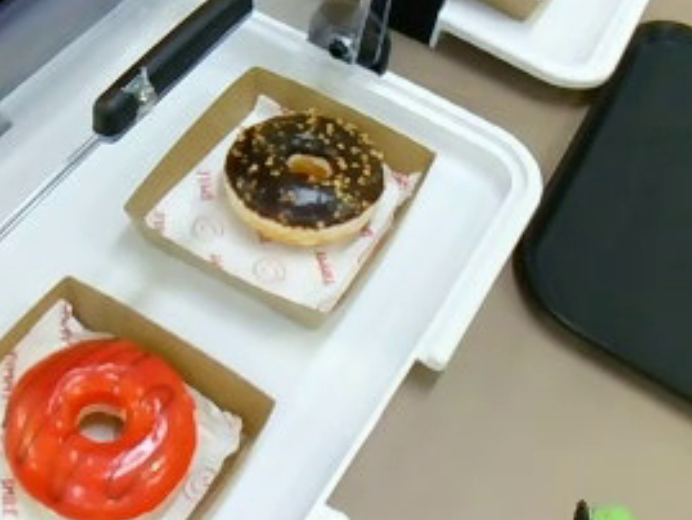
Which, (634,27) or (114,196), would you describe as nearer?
(114,196)

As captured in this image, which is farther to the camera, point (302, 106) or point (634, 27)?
point (634, 27)

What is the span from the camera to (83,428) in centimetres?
42.2

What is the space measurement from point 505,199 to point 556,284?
6.1cm

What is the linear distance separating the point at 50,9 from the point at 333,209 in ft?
0.70

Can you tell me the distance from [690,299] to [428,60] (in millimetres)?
247

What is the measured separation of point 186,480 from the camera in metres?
0.43

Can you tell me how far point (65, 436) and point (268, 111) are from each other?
0.26 m

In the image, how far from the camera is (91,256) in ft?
1.66

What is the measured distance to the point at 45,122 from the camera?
33.7 centimetres

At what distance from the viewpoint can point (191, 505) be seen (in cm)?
42.5

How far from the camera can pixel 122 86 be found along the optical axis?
313mm

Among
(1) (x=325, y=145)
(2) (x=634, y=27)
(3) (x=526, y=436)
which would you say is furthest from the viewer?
(2) (x=634, y=27)

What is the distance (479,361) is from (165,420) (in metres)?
0.19

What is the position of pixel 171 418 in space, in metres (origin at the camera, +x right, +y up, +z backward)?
(-0.080, -0.073, -0.421)

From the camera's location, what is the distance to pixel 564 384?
52.0 centimetres

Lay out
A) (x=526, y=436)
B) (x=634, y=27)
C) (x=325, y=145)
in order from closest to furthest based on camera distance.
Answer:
(x=526, y=436) < (x=325, y=145) < (x=634, y=27)

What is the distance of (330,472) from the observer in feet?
1.47

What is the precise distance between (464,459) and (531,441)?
41 millimetres

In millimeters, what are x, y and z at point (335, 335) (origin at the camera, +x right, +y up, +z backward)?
(-5, -41, -504)

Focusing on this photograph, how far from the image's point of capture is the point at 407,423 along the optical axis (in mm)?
487

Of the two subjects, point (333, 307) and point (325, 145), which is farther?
point (325, 145)

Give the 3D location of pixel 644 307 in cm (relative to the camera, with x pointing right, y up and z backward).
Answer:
(18.7, -2.9, -56.4)
